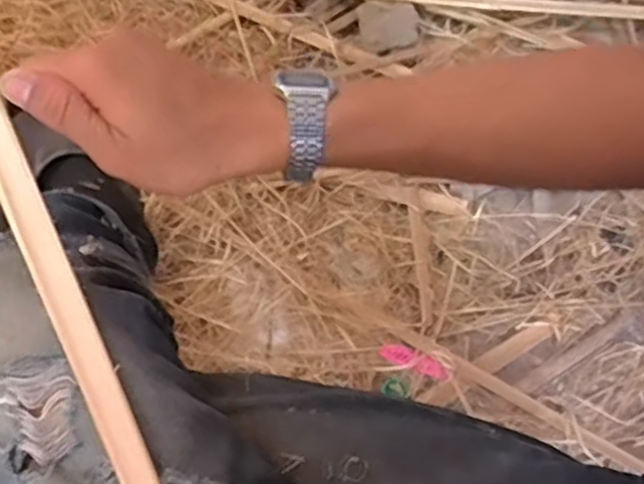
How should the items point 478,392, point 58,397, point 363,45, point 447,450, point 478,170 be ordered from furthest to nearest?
1. point 363,45
2. point 478,392
3. point 447,450
4. point 478,170
5. point 58,397

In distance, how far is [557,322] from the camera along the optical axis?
941 mm

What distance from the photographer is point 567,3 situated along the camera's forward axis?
1.102 meters

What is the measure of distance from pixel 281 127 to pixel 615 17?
2.921 feet

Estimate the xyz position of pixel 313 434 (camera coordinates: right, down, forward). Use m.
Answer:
(-0.006, 0.124, 0.467)

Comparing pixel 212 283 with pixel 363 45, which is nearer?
pixel 212 283

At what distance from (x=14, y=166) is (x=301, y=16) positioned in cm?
76.5

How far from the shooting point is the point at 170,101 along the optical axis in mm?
372

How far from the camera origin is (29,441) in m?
0.342

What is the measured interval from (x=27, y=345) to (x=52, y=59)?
0.144 m

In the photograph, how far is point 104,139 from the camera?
36.3cm

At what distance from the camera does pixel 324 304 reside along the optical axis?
36.36 inches

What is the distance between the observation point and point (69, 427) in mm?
352

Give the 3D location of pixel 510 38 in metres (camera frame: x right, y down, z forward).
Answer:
(0.282, -0.304, 1.105)

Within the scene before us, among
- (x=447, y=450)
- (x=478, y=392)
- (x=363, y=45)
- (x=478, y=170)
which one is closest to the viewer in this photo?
(x=478, y=170)

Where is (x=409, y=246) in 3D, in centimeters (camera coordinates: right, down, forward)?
(11.4, 0.6, 95.4)

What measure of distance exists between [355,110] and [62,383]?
204 millimetres

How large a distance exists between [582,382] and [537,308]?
105 millimetres

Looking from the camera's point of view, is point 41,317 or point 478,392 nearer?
point 41,317

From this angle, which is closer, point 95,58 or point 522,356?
point 95,58

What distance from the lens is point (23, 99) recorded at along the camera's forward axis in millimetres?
359

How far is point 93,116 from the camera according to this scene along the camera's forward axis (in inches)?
14.28

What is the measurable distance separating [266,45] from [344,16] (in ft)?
0.420
